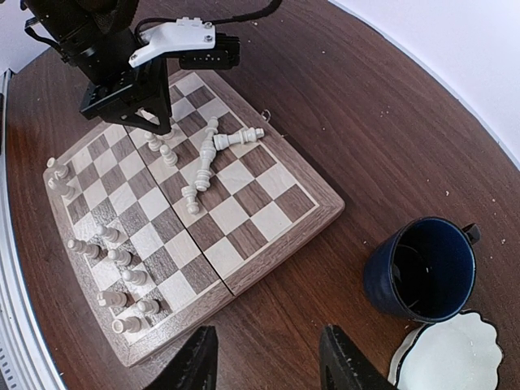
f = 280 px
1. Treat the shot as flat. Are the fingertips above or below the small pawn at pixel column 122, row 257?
below
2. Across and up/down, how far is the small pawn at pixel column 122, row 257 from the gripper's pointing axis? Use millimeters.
left 148 millimeters, down 76 millimeters
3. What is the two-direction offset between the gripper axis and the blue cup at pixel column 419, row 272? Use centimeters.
right 16.4 centimeters, down 9.4 centimeters
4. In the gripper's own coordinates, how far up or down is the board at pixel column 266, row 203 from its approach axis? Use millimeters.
down 34 millimeters
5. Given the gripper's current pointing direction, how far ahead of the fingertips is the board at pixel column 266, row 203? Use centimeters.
18.6 centimeters
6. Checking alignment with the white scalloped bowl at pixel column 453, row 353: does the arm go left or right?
right
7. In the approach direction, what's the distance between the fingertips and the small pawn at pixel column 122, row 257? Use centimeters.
14.2 centimeters
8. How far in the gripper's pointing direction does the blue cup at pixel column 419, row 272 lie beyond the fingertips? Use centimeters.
13.8 centimeters
